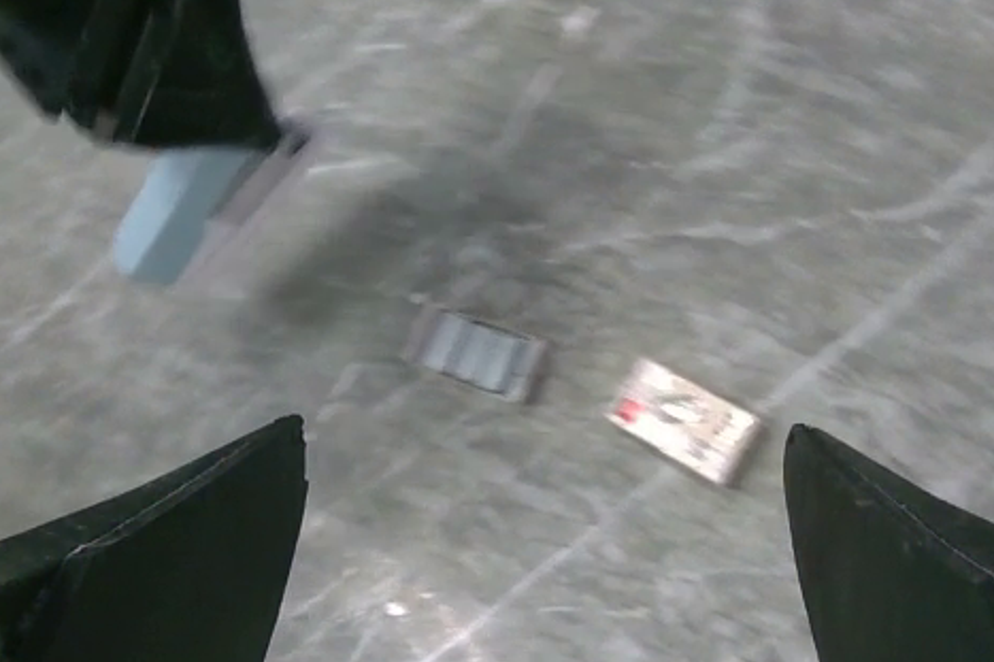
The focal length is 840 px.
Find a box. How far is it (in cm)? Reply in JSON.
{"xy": [684, 422], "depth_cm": 33.6}
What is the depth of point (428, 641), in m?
0.35
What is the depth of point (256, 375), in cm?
41.5
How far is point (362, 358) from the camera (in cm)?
40.2
